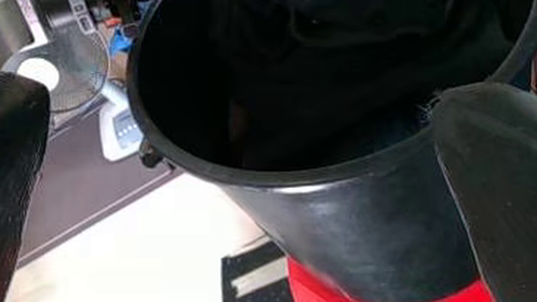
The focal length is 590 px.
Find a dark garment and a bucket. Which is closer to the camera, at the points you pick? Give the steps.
Dark garment: pixel (344, 24), depth: about 40.5 cm
Bucket: pixel (373, 222), depth: about 35.1 cm
Comparison: 35.1 < 40.5
Closer to the camera: bucket
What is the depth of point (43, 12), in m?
0.409
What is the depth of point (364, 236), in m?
0.371
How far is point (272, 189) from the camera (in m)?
0.319
